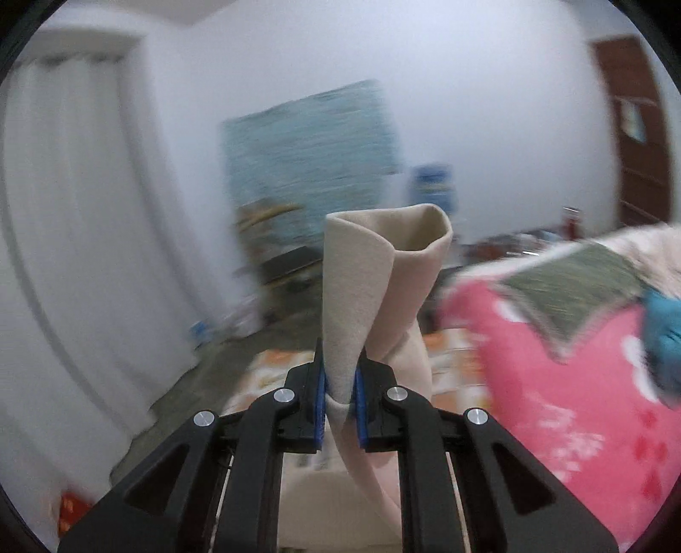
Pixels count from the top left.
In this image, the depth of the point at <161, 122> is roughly 131 centimetres.
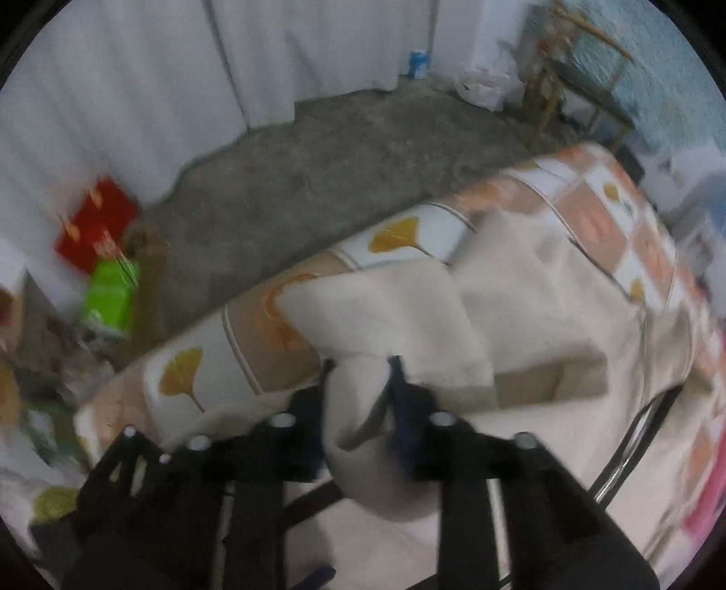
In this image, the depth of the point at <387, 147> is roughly 92 centimetres.
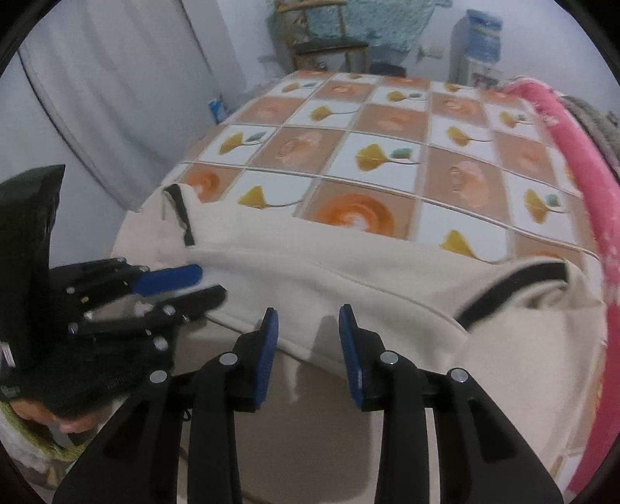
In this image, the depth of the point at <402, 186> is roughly 21 centimetres.
